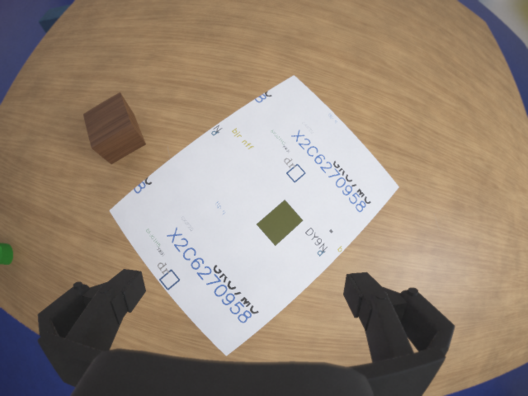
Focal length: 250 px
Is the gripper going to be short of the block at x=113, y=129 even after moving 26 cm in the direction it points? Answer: No.
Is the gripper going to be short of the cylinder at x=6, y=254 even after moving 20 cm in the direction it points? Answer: No.
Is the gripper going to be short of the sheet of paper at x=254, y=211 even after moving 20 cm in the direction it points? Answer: No.
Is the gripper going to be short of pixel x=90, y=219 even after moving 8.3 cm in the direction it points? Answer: Yes.
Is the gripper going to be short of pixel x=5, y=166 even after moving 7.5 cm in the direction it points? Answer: Yes.
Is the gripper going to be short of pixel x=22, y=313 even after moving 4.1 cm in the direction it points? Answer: Yes.
